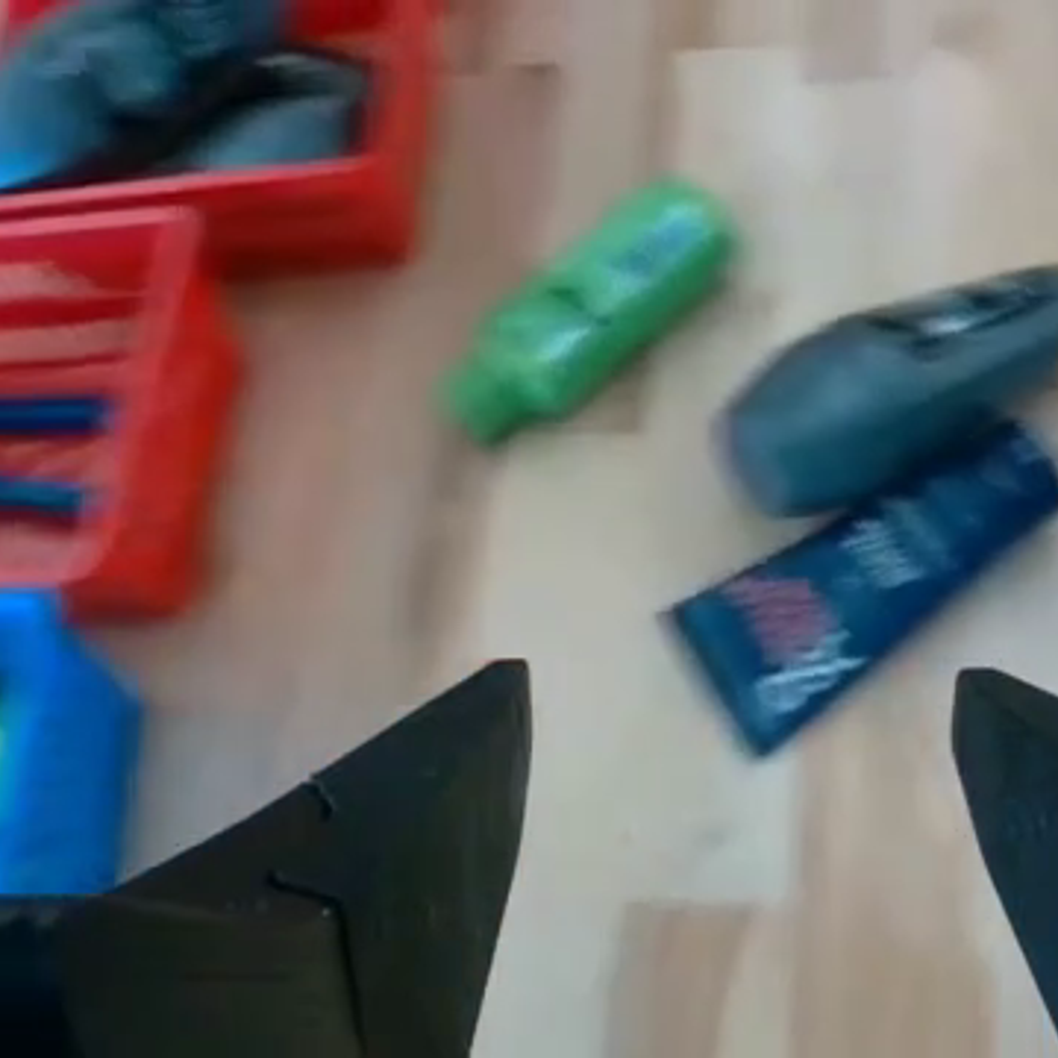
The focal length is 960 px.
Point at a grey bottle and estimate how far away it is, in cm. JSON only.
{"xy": [915, 365], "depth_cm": 22.9}
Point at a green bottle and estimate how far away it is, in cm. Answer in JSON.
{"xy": [595, 304], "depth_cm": 27.0}
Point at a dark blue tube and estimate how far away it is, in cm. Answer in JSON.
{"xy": [871, 577], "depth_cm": 23.7}
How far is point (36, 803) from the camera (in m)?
0.212
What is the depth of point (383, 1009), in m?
0.065
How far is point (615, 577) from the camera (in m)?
0.263
